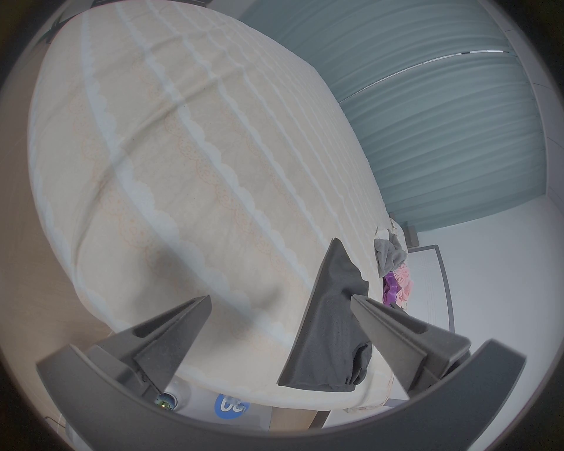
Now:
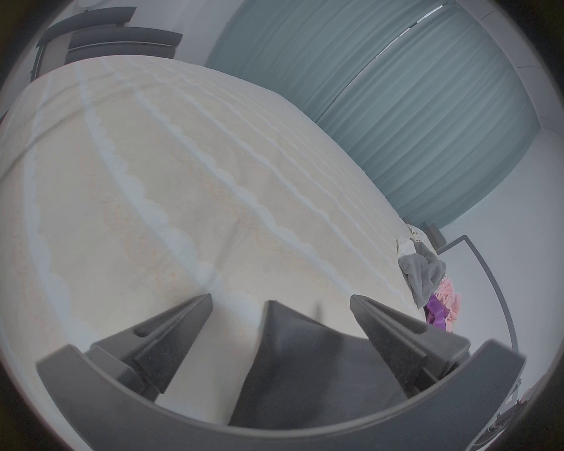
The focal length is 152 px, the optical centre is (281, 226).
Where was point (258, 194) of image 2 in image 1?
[319, 182]
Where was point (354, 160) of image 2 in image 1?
[363, 149]
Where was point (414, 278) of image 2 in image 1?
[381, 255]
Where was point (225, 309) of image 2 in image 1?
[313, 232]
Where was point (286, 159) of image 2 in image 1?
[327, 156]
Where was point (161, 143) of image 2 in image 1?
[279, 139]
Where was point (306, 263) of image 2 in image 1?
[334, 222]
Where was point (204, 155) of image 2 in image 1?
[298, 153]
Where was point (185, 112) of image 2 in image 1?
[279, 108]
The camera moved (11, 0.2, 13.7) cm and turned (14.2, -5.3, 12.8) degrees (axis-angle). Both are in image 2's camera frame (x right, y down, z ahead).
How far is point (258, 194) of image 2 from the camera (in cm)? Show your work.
Match in image 1: (319, 182)
Lens distortion: small
With the camera's turn undone = (319, 182) rotated by (-14.2, 5.3, -12.8) degrees = (326, 211)
Shift in x = 326 - 258 = 68 px
Pixels from centre = 326 - 281 = 45 px
Depth = (focal length · move right - pixels from centre · move ahead) / shift = (152 · 11 - 45 · 13.7) / 68 = (1672 - 616.5) / 68 = 1055.5 / 68 = 15.5 cm
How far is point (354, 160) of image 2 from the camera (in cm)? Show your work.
Match in image 1: (363, 149)
Lens distortion: too large to triangulate
Estimated depth ≈ 127.3 cm
